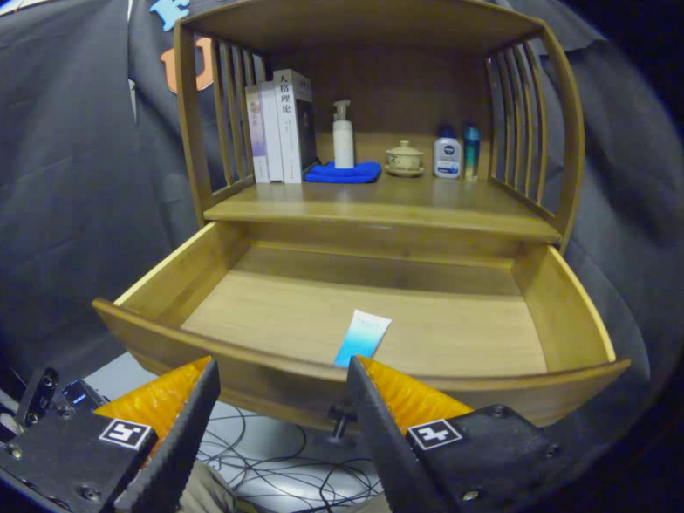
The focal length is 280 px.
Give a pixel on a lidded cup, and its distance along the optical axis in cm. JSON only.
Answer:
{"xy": [405, 158], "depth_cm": 55.3}

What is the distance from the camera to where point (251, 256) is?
0.49 metres

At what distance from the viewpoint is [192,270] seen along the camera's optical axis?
34.1cm

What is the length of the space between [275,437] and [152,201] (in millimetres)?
1157

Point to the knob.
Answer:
[340, 421]

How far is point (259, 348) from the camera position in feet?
0.98

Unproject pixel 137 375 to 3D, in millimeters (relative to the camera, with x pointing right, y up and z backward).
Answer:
(-737, -534, -752)

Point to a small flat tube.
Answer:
[362,338]

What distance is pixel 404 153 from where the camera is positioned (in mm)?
546

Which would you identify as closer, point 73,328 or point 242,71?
point 242,71

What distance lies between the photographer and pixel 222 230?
411 millimetres

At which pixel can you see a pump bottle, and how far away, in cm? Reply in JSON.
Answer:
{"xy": [343, 135], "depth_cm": 57.7}

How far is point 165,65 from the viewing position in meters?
0.72

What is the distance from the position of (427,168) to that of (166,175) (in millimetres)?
1051

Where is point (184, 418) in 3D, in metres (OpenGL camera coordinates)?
(-0.053, -0.069, -0.073)

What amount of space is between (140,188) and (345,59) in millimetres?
986

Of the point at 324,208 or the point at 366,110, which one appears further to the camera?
the point at 366,110

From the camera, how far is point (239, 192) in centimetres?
49.1

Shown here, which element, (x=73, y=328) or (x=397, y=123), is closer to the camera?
(x=397, y=123)

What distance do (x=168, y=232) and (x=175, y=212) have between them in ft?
0.40

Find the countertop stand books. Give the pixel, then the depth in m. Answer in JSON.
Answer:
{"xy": [287, 126], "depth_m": 0.479}

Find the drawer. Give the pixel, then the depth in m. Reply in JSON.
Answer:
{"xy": [211, 277], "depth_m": 0.392}

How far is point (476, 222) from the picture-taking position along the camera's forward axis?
340 mm
